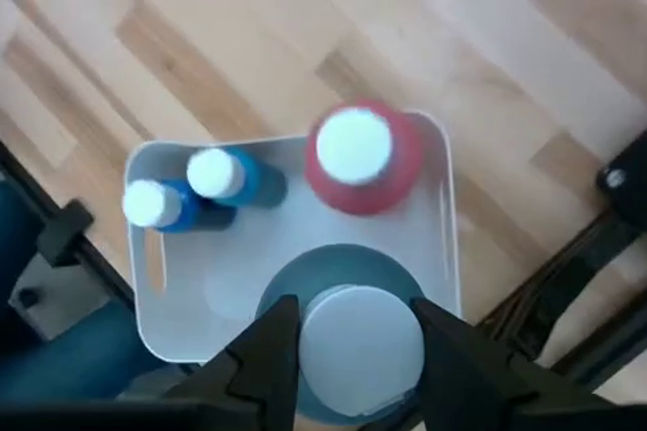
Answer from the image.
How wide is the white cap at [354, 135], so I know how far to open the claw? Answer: 2.7 centimetres
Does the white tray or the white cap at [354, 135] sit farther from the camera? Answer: The white tray
